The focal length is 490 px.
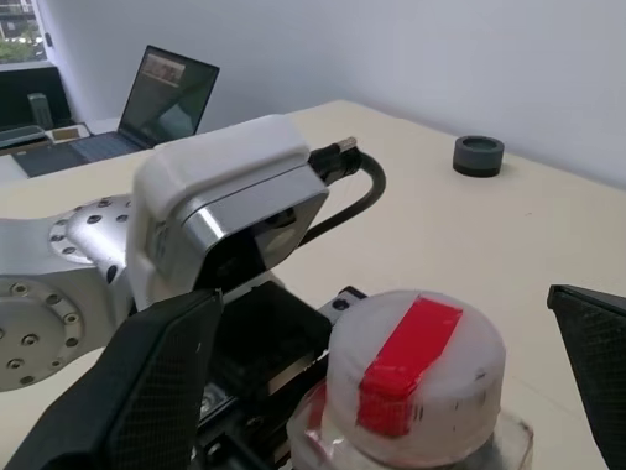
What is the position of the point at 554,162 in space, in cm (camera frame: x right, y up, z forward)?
(35.4, 10.6, 69.7)

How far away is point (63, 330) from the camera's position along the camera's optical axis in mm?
204

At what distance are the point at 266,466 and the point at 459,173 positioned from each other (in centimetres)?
58.6

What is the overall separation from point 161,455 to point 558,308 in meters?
0.08

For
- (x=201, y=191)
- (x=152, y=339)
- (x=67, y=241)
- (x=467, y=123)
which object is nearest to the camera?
(x=152, y=339)

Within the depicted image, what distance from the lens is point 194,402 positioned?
8.4 centimetres

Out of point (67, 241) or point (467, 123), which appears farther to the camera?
point (467, 123)

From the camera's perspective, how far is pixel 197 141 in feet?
0.42

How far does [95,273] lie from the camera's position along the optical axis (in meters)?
0.20

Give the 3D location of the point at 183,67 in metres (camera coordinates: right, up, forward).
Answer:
(-0.280, 0.363, 1.087)

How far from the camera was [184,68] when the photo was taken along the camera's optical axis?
3.555 feet

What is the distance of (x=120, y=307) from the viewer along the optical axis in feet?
0.68

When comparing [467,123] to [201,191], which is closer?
[201,191]

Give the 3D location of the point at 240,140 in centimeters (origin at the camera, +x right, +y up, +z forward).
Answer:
(-1.9, 2.5, 13.2)

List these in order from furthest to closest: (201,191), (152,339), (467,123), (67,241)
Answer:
(467,123)
(67,241)
(201,191)
(152,339)

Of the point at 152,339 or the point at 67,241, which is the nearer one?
the point at 152,339

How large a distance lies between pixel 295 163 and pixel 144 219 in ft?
0.15

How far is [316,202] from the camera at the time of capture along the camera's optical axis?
0.450ft

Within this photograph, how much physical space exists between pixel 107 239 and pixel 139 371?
154mm

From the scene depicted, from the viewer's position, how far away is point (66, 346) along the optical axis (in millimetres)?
208

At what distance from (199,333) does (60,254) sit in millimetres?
142

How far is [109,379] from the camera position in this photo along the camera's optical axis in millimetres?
67
